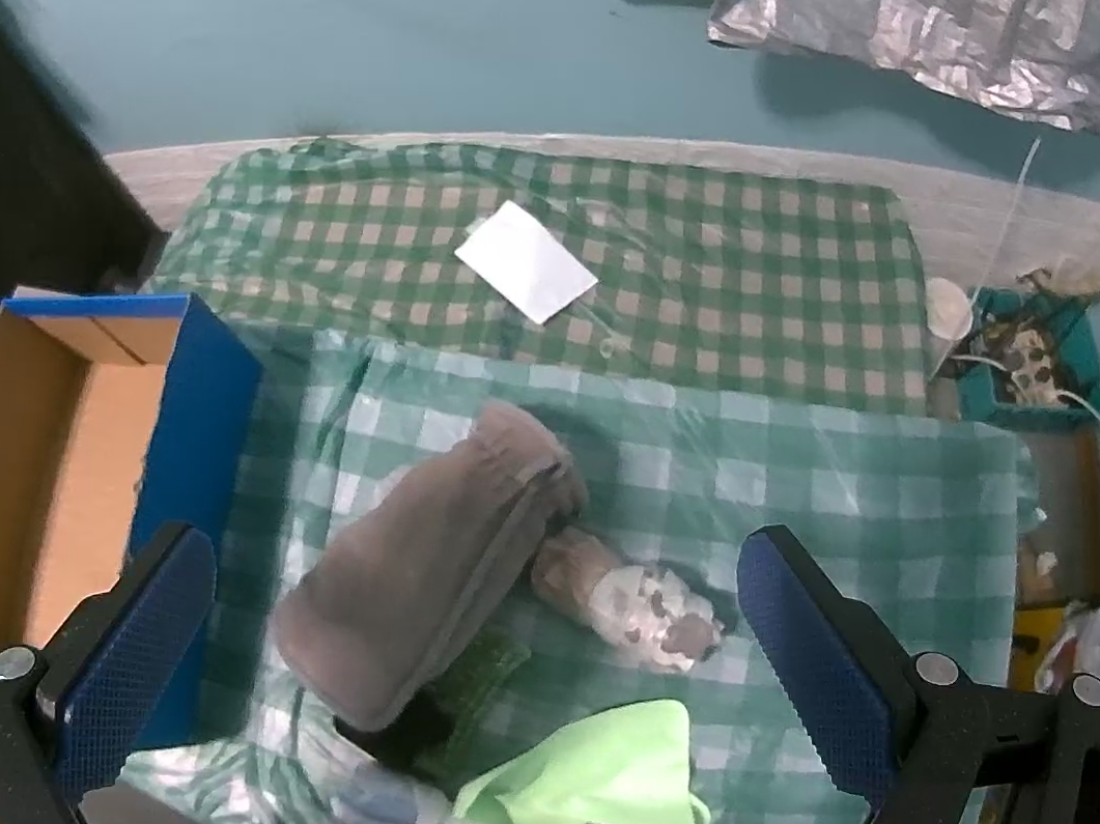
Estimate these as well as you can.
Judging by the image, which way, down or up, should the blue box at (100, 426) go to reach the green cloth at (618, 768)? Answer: down
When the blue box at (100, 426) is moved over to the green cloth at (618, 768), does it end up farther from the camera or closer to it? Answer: closer
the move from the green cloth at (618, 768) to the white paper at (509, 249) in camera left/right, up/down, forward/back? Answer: left 0.038 metres; up 0.402 metres; forward 0.586 metres
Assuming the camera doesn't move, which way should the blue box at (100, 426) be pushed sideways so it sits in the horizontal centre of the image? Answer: right
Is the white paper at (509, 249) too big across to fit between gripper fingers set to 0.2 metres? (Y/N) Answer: N
